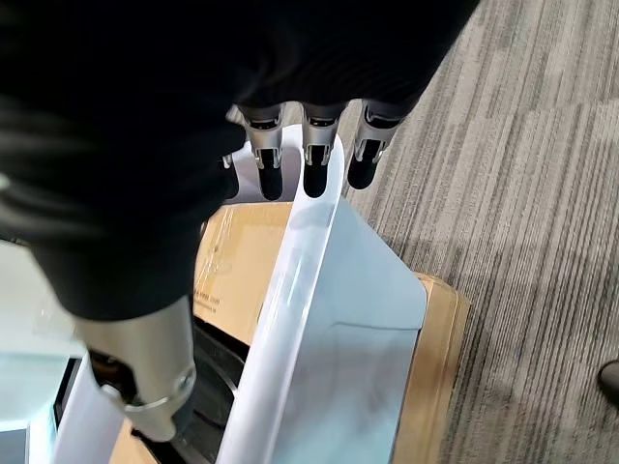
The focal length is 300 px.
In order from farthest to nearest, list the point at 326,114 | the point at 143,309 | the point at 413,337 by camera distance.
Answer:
the point at 413,337 > the point at 326,114 > the point at 143,309

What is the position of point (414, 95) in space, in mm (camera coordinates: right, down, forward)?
(33, -42, 85)

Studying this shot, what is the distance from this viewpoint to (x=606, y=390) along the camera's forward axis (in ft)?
1.245

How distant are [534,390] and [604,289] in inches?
6.67

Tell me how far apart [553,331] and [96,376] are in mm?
566

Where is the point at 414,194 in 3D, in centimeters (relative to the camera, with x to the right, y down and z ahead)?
(25.5, -11.1, 65.1)

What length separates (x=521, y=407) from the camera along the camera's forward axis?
1.422ft

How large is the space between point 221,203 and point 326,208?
12.6 centimetres

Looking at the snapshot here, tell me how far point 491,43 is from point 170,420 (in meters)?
0.860

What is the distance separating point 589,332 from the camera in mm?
414

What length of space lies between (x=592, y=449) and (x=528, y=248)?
0.278 m

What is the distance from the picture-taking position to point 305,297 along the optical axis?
0.178 metres

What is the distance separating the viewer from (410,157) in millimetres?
687

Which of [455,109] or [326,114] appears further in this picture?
[455,109]

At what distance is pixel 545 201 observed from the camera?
49.7 cm

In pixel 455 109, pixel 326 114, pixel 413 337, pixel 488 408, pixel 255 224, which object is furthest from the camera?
pixel 455 109

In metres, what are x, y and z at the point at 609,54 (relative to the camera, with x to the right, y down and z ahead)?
(0.528, -0.323, 0.495)

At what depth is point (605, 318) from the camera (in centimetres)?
40.8

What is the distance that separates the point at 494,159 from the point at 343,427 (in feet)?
1.819

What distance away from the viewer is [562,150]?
0.504 m

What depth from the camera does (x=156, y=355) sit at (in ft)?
0.227

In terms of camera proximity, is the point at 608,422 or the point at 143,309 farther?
the point at 608,422

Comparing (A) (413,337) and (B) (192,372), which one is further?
(A) (413,337)
